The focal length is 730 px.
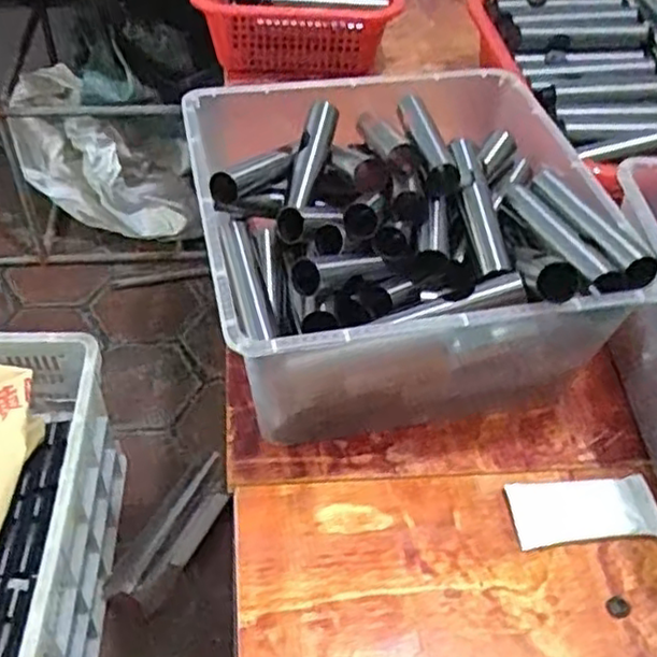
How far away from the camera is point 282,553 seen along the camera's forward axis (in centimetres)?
50.0

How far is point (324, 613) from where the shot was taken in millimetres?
471

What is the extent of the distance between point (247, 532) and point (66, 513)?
51.4 cm

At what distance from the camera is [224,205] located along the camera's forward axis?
0.61 m

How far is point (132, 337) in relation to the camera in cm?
152.8

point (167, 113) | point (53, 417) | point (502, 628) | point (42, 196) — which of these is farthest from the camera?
point (42, 196)

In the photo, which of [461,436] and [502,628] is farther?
[461,436]

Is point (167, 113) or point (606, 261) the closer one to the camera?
point (606, 261)

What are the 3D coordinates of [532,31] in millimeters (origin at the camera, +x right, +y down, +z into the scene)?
(215, -312, 798)

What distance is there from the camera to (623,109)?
736 millimetres

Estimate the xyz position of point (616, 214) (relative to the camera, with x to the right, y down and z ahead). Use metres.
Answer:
(0.211, -0.083, 0.549)

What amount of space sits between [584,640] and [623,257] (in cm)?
25.4

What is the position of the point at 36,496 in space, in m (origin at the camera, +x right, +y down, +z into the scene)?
(-0.453, 0.260, 1.109)

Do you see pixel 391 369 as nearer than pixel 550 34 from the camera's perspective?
Yes

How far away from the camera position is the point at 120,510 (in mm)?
1222

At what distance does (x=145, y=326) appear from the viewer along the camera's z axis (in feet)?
5.06

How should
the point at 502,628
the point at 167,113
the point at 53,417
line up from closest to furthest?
the point at 502,628 < the point at 53,417 < the point at 167,113

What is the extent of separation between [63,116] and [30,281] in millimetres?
385

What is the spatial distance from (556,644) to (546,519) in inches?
3.51

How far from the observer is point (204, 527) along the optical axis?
3.956 feet

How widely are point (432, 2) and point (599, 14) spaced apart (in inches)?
15.00

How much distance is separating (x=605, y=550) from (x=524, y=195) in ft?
0.91

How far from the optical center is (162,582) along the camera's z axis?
1158 mm
